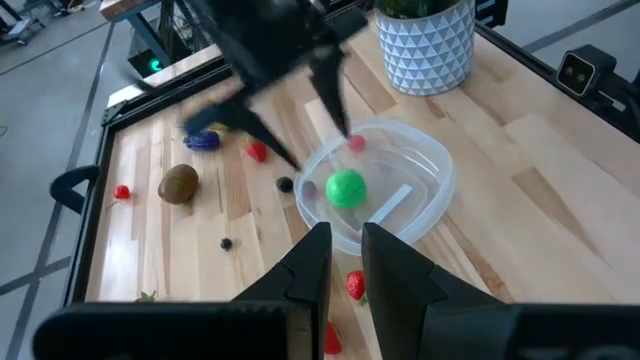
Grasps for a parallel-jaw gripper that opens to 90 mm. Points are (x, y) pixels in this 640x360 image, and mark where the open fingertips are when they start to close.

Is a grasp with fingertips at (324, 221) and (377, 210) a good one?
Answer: No

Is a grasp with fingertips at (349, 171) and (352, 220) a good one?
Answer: Yes

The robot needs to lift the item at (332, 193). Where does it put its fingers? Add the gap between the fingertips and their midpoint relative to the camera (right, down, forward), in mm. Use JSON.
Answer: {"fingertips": [[328, 215], [369, 175]], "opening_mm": 74, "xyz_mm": [34, 15, 411]}

